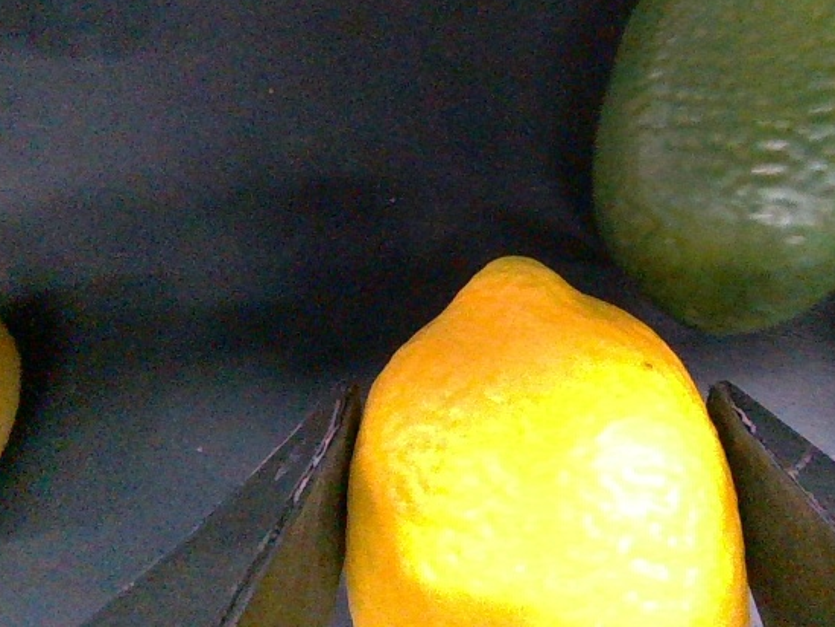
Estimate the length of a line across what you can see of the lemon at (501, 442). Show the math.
True size ≈ 5.2 cm
Endpoints: (356, 442), (718, 442)
Size in pixels = 718 - 356 = 362 px
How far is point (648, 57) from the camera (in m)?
0.117
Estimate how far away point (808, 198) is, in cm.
10.1
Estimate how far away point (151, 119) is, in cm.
15.7
